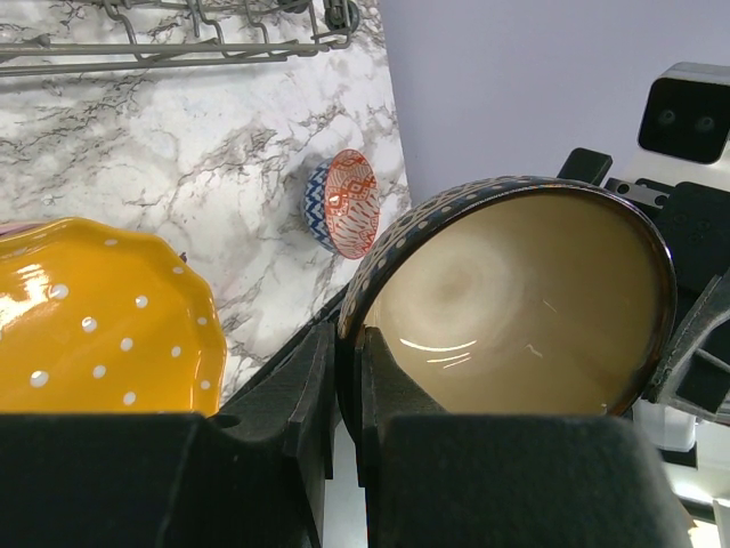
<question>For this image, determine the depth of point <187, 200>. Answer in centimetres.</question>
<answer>About 36.5 cm.</answer>
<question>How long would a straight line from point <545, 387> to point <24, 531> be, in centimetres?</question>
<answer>About 17.8 cm.</answer>
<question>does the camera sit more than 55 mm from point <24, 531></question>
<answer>No.</answer>
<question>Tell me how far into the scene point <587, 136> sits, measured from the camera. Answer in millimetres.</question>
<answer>About 624 mm.</answer>
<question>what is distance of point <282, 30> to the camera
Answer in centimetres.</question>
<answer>About 45.6 cm.</answer>
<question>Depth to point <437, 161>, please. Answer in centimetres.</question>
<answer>About 73.6 cm.</answer>
